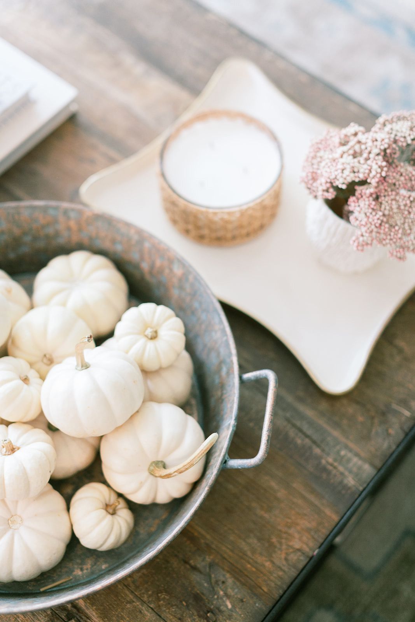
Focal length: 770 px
- gripper opening for the gold textured candle holder seen at (219,217): 4 inches
- the candle in glass holder seen at (221,177) span across: 4 inches
- the white textured vase seen at (337,240) range from camera: 25 inches
- depth reading for the candle in glass holder seen at (221,177): 26 inches
- estimated width of the white mini pumpkin seen at (155,454): 3 inches
